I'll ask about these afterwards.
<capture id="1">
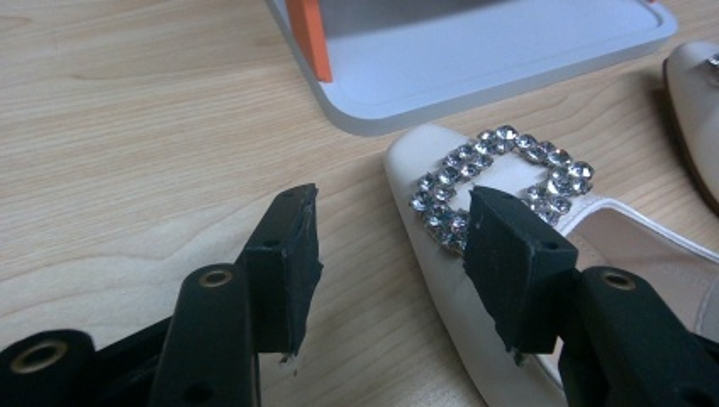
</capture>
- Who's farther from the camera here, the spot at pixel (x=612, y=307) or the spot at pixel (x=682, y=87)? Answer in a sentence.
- As for the spot at pixel (x=612, y=307) and the spot at pixel (x=682, y=87), the farther away is the spot at pixel (x=682, y=87).
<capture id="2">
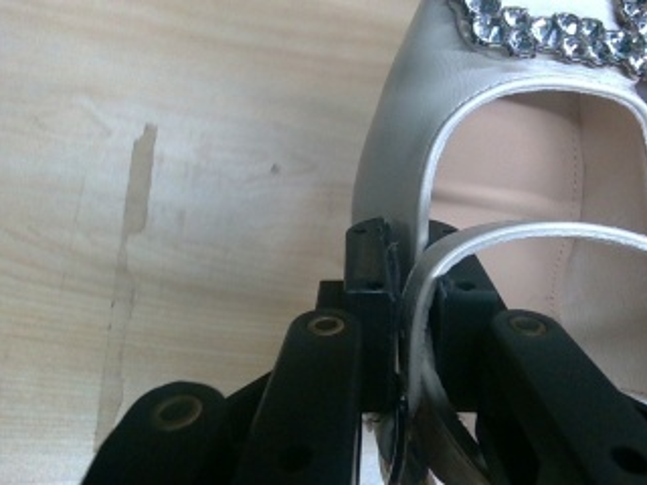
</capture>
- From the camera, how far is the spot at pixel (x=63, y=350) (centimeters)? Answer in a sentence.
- In camera coordinates, the spot at pixel (x=63, y=350) has a depth of 19.7 cm.
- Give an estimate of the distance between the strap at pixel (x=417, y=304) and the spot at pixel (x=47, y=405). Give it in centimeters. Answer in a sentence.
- Taking depth into account, the strap at pixel (x=417, y=304) and the spot at pixel (x=47, y=405) are 18.1 cm apart.
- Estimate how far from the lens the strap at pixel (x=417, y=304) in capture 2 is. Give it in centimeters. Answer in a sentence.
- The distance from the camera to the strap at pixel (x=417, y=304) in capture 2 is 8.3 cm.
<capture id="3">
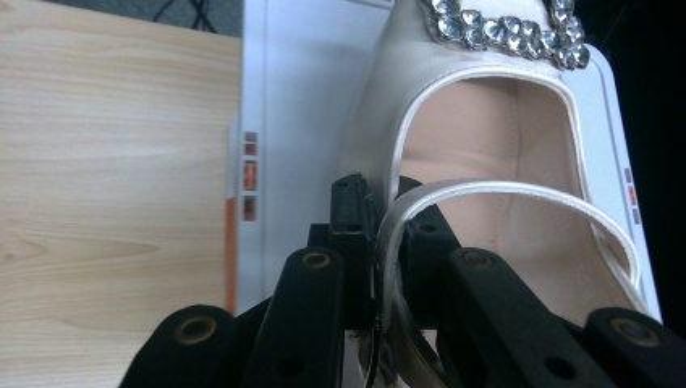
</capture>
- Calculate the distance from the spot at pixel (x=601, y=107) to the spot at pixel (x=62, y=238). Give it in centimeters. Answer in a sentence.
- Between the spot at pixel (x=601, y=107) and the spot at pixel (x=62, y=238), the distance is 38.9 cm.
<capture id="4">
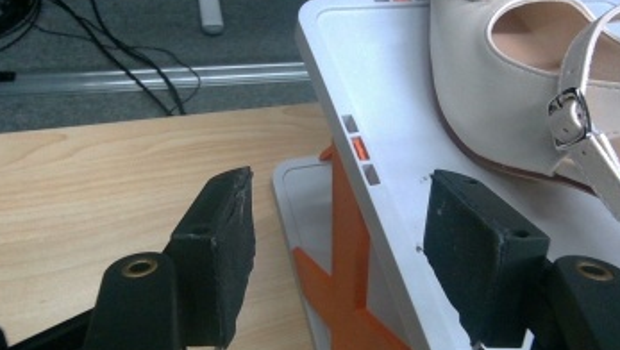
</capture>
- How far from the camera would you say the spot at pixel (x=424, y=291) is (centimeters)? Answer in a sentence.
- The estimated depth of the spot at pixel (x=424, y=291) from the camera is 13.6 cm.
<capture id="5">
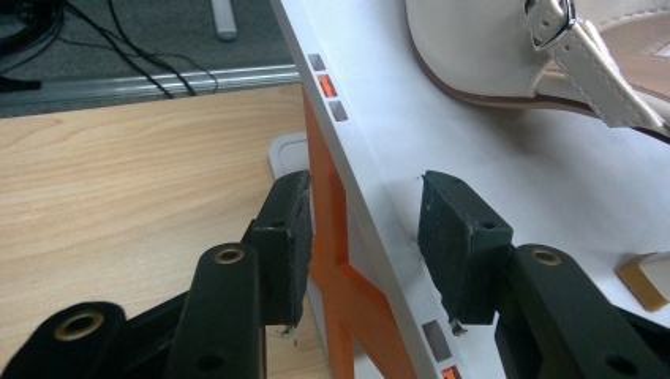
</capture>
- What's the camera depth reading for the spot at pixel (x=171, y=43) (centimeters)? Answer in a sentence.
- The estimated depth of the spot at pixel (x=171, y=43) from the camera is 121.7 cm.
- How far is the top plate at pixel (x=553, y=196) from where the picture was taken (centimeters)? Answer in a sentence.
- Measured from the camera, the top plate at pixel (x=553, y=196) is 13.1 cm away.
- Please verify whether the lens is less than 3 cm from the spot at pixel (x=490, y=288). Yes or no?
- No
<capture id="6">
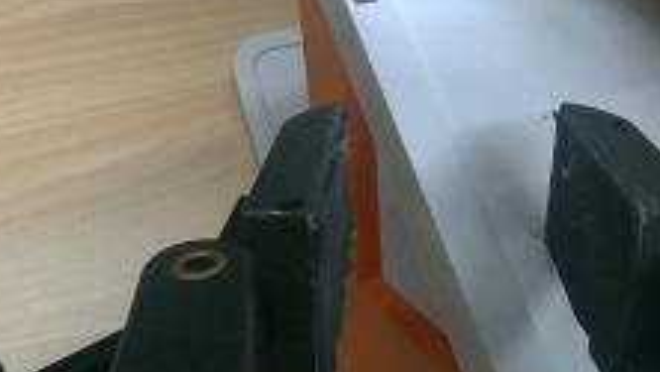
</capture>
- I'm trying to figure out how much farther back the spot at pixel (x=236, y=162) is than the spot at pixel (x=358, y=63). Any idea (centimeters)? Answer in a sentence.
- Compared with the spot at pixel (x=358, y=63), the spot at pixel (x=236, y=162) is farther from the lens by 18.2 cm.
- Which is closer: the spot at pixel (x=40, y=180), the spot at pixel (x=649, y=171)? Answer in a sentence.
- Between the spot at pixel (x=649, y=171) and the spot at pixel (x=40, y=180), the nearer to the camera turns out to be the spot at pixel (x=649, y=171).
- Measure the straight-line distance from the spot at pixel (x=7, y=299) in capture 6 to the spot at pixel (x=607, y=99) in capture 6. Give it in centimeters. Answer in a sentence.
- The estimated distance from the spot at pixel (x=607, y=99) in capture 6 to the spot at pixel (x=7, y=299) in capture 6 is 23.6 cm.
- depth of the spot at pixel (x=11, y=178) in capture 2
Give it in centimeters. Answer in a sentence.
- Seen from the camera, the spot at pixel (x=11, y=178) in capture 2 lies at a depth of 20.5 cm.
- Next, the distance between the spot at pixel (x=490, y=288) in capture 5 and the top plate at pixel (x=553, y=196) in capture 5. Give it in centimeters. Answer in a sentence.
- The spot at pixel (x=490, y=288) in capture 5 and the top plate at pixel (x=553, y=196) in capture 5 are 7.6 cm apart.
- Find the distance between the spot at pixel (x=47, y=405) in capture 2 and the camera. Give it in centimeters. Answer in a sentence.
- From the lens, the spot at pixel (x=47, y=405) in capture 2 is about 19.2 cm away.
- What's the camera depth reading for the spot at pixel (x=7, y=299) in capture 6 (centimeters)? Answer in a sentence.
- The distance between the lens and the spot at pixel (x=7, y=299) in capture 6 is 26.1 cm.
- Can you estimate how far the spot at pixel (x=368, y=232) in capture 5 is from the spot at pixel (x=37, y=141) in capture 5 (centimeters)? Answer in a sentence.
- In the real scene, the spot at pixel (x=37, y=141) in capture 5 and the spot at pixel (x=368, y=232) in capture 5 are separated by 32.5 cm, point to point.
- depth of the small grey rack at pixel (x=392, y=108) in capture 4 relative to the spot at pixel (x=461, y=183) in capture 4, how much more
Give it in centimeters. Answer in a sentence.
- Behind the spot at pixel (x=461, y=183) in capture 4, at a greater camera distance, sits the small grey rack at pixel (x=392, y=108) in capture 4, by 8.8 cm.
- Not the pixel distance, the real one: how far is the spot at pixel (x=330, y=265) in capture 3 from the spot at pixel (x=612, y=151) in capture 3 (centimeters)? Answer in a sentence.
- As the crow flies, the spot at pixel (x=330, y=265) in capture 3 to the spot at pixel (x=612, y=151) in capture 3 is 23.8 cm.
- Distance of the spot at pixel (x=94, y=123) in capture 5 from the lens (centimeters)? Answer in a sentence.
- The range from the camera to the spot at pixel (x=94, y=123) in capture 5 is 30.5 cm.
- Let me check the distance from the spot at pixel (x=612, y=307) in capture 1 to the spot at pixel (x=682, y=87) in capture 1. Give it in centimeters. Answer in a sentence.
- The spot at pixel (x=612, y=307) in capture 1 and the spot at pixel (x=682, y=87) in capture 1 sit about 20.5 cm from each other.
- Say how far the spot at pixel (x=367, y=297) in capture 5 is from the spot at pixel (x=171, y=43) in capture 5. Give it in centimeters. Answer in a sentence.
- The 3D distance between the spot at pixel (x=367, y=297) in capture 5 and the spot at pixel (x=171, y=43) in capture 5 comes to 136.6 cm.
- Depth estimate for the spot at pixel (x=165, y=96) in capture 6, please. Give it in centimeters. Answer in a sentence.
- Relative to the camera, the spot at pixel (x=165, y=96) in capture 6 sits at a depth of 30.5 cm.
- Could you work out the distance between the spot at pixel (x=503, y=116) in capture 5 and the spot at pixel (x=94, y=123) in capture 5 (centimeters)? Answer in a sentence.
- The 3D distance between the spot at pixel (x=503, y=116) in capture 5 and the spot at pixel (x=94, y=123) in capture 5 comes to 33.1 cm.
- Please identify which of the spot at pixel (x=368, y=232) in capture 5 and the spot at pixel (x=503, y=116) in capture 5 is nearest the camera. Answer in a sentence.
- For the spot at pixel (x=368, y=232) in capture 5 versus the spot at pixel (x=503, y=116) in capture 5, closer to the camera is the spot at pixel (x=368, y=232) in capture 5.
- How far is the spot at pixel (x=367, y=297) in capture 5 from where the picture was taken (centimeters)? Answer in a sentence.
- The distance from the camera to the spot at pixel (x=367, y=297) in capture 5 is 12.4 cm.
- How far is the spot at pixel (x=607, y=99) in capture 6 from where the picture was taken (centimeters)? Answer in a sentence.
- The range from the camera to the spot at pixel (x=607, y=99) in capture 6 is 10.9 cm.
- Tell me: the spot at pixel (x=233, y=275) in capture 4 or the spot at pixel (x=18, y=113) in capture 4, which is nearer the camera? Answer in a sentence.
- Out of the spot at pixel (x=233, y=275) in capture 4 and the spot at pixel (x=18, y=113) in capture 4, closest to the camera is the spot at pixel (x=233, y=275) in capture 4.
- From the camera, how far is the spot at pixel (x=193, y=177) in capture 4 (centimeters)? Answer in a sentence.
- The spot at pixel (x=193, y=177) in capture 4 appears at a camera distance of 33.7 cm.
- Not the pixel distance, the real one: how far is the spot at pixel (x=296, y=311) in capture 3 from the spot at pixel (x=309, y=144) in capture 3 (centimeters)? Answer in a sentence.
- Going straight from the spot at pixel (x=296, y=311) in capture 3 to the spot at pixel (x=309, y=144) in capture 3 covers 10.3 cm.
